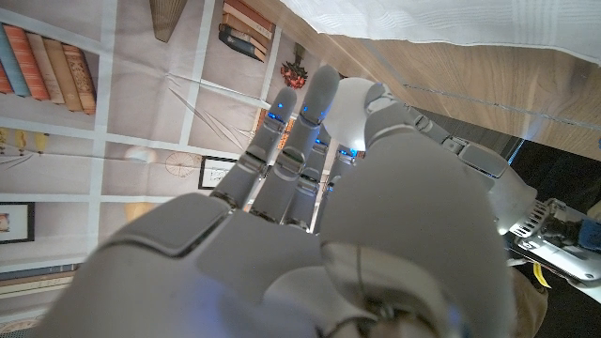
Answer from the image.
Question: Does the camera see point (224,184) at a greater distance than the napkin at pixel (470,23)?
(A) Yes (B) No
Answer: B

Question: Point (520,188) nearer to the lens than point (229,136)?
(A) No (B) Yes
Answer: B

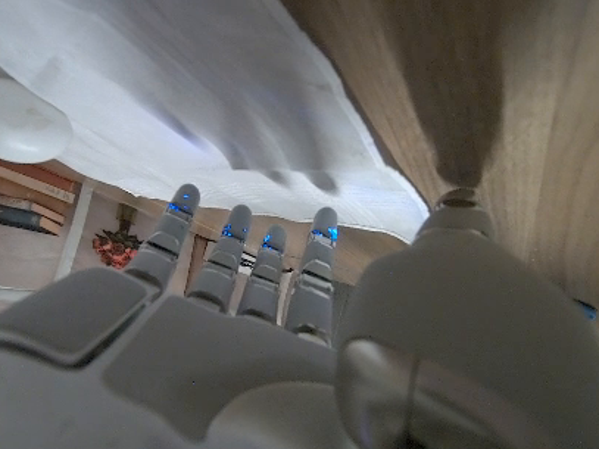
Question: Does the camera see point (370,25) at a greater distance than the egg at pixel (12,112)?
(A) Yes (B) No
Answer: B

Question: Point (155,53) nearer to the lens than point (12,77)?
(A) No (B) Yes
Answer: B

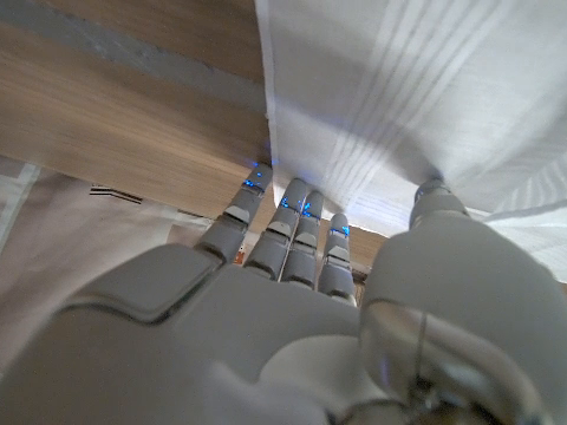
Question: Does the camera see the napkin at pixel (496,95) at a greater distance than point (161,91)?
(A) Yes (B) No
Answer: B

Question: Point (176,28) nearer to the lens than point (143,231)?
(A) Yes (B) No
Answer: A

